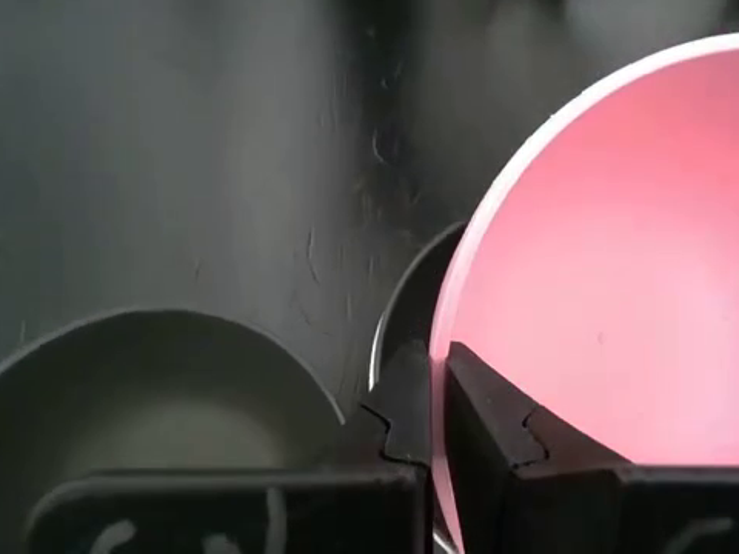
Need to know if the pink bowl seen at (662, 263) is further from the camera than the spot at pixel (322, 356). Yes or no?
no
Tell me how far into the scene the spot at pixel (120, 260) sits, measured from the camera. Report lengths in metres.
It's 0.27 m away.
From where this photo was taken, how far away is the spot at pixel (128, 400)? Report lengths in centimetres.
That's 22 cm.
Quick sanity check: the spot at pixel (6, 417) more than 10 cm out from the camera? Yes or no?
yes
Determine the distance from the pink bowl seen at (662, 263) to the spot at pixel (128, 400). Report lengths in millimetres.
210 mm
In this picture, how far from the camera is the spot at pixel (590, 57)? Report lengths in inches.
Approximately 14 in.
